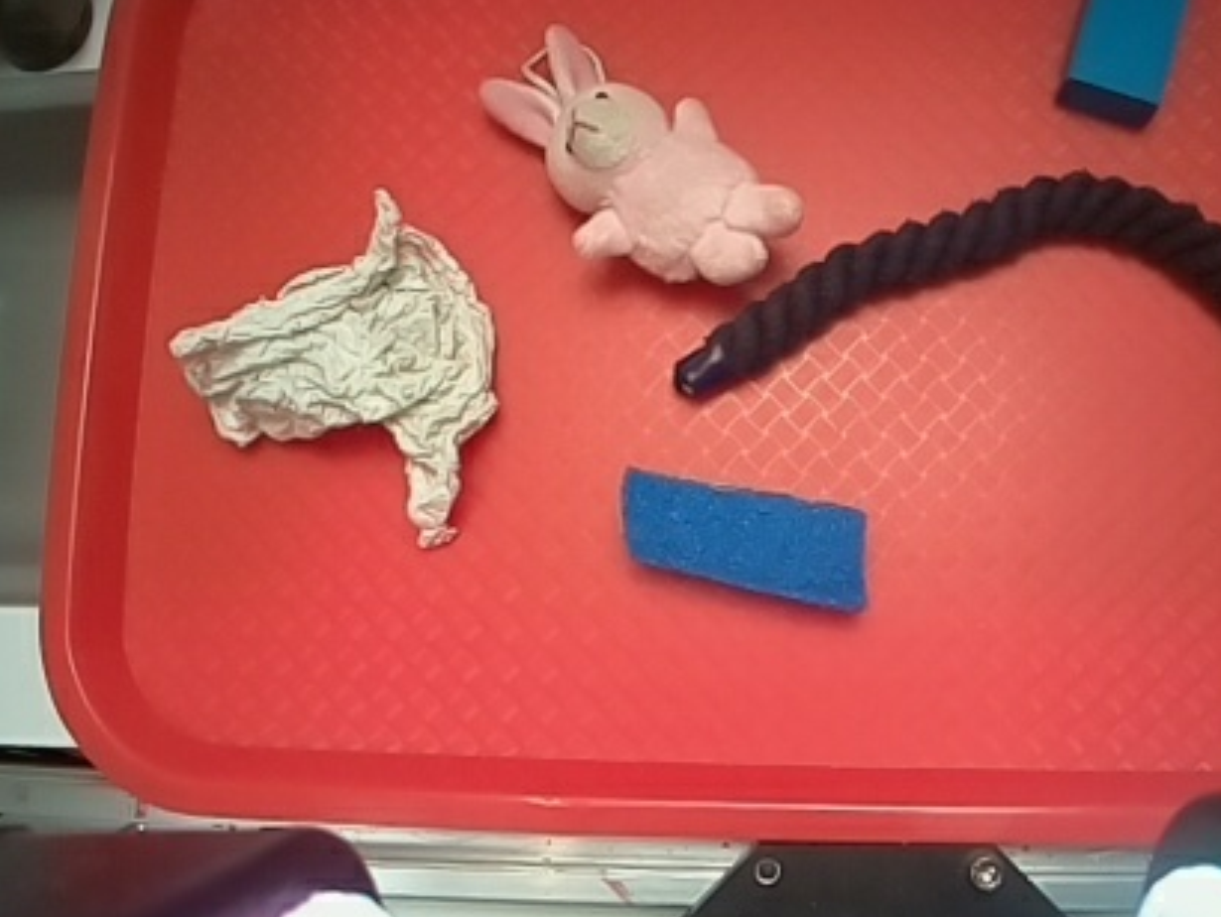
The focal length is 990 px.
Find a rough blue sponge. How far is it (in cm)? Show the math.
Position in the image: (746, 540)
Edges: (623, 520), (863, 563)
Span in pixels = √((863 - 623)² + (563 - 520)²) = 244 px
True span ≈ 6.7 cm
Depth = focal length · true span / span in pixels = 990 · 6.7 / 244 = 27.2 cm
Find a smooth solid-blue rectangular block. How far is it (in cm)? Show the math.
Position in the image: (1130, 19)
Edges: (1083, 12), (1181, 37)
Span in pixels = √((1181 - 1083)² + (37 - 12)²) = 101 px
True span ≈ 3.1 cm
Depth = focal length · true span / span in pixels = 990 · 3.1 / 101 = 30.4 cm
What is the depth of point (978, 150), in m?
0.298
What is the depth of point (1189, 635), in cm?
27.8
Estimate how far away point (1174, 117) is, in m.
0.300
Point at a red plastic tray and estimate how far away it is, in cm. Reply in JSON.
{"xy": [728, 733], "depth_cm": 27.8}
